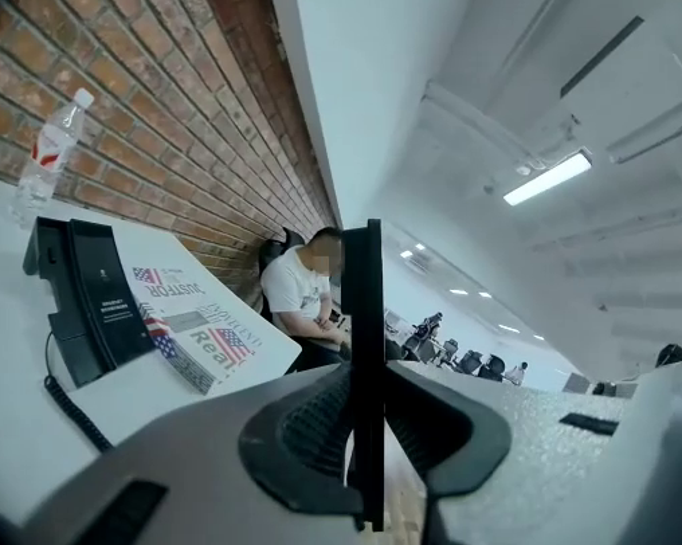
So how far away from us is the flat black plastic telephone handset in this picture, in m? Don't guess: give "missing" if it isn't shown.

about 0.10 m

